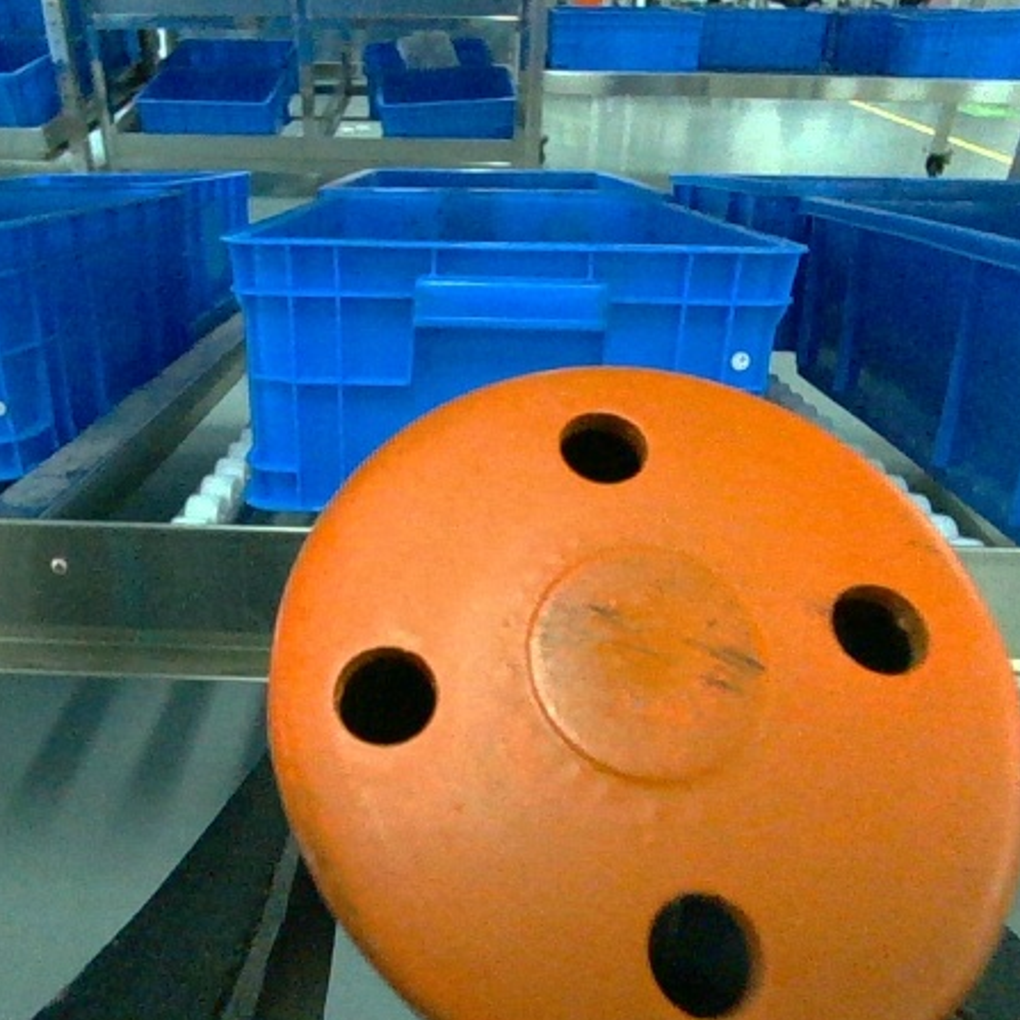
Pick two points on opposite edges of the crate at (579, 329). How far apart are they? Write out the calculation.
True size ≈ 29.7 cm
Endpoints: (249, 356), (779, 314)
Apparent size = √((779 - 249)² + (356 - 314)²) = 532 px
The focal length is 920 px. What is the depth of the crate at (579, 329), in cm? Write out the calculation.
Depth = focal length × true size / apparent size = 920 × 29.7 / 532 = 51.4 cm
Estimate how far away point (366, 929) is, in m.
0.068
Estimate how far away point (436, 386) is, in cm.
52.1
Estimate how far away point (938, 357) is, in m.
0.635
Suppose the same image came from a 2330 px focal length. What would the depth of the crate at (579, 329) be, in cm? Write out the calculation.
Depth = focal length × true size / apparent size = 2330 × 29.7 / 532 = 130.1 cm
